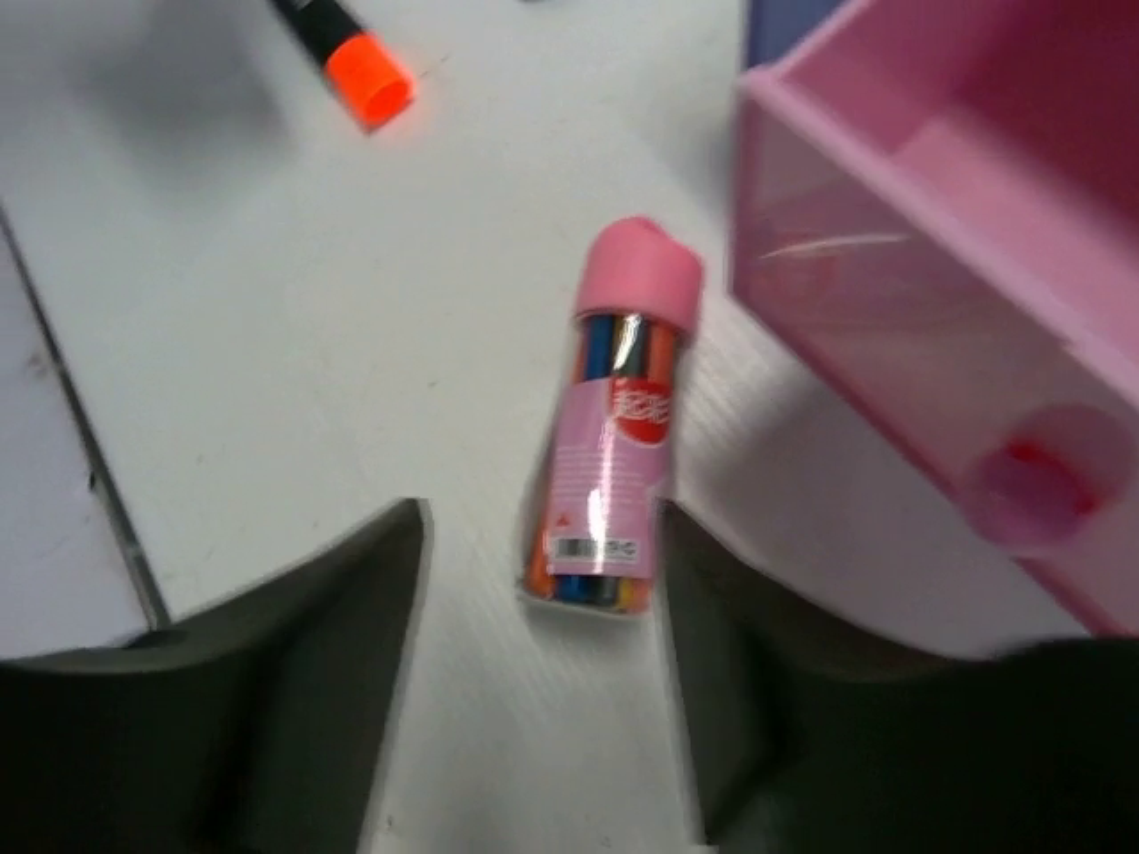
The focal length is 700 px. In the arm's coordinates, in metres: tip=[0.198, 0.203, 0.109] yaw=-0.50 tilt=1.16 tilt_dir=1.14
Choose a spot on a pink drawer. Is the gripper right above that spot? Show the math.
Pink drawer: at (926, 232)
Where the gripper would land: (577, 543)
Error right in the picture: about 0.064 m
Error up in the picture: about 0.028 m
Picture right, in the arm's axes = (cos(yaw), sin(yaw)) = (cos(-0.50), sin(-0.50)) = (0.878, -0.479)
Picture up, in the arm's axes = (-sin(yaw), cos(yaw)) = (0.479, 0.878)
Move = error right * picture right + error up * picture up = 0.064 * (0.878, -0.479) + 0.028 * (0.479, 0.878) = (0.070, -0.006) m
New position = tip + move = (0.198, 0.203) + (0.070, -0.006) = (0.268, 0.197) m
Distance to move = sqrt(0.070^2 + (-0.006)^2) = 0.070 m
Lined up (within 0.02 m)? 0.070 >= 0.02, so no
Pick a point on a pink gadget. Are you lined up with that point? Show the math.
Pink gadget: at (614, 463)
Where the gripper would land: (577, 543)
Error right in the picture: about 0.011 m
Error up in the picture: about 0.023 m
Picture right, in the arm's axes = (cos(yaw), sin(yaw)) = (cos(-0.50), sin(-0.50)) = (0.878, -0.479)
Picture up, in the arm's axes = (-sin(yaw), cos(yaw)) = (0.479, 0.878)
Move = error right * picture right + error up * picture up = 0.011 * (0.878, -0.479) + 0.023 * (0.479, 0.878) = (0.021, 0.015) m
New position = tip + move = (0.198, 0.203) + (0.021, 0.015) = (0.219, 0.218) m
Distance to move = sqrt(0.021^2 + 0.015^2) = 0.026 m
Lined up (within 0.02 m)? 0.026 >= 0.02, so no
